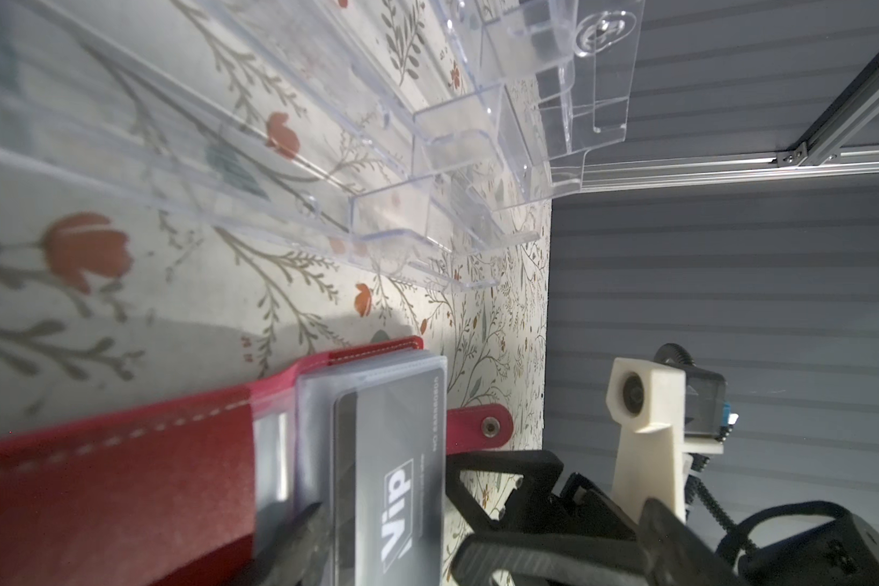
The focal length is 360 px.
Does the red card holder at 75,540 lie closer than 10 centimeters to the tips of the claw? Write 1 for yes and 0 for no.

1

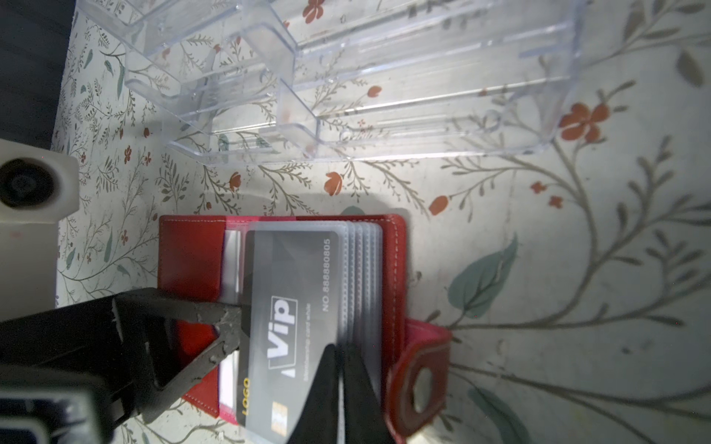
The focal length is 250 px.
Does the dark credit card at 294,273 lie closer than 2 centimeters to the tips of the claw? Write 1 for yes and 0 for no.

0

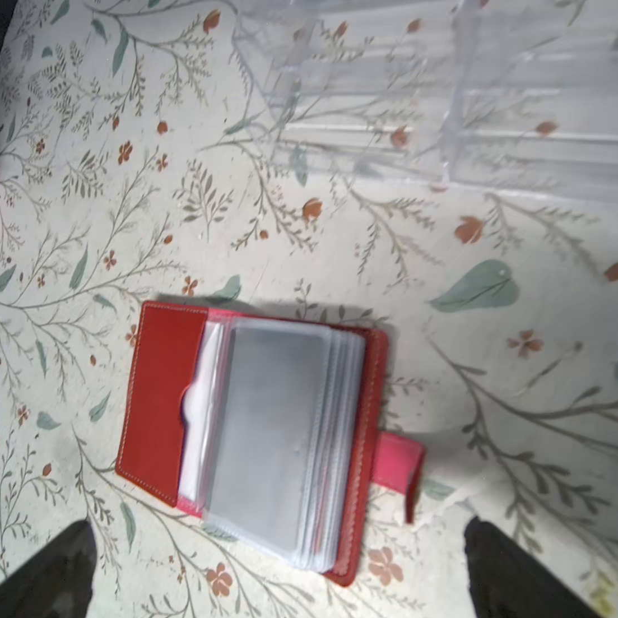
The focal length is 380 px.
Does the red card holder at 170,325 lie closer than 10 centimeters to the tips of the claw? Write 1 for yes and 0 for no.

0

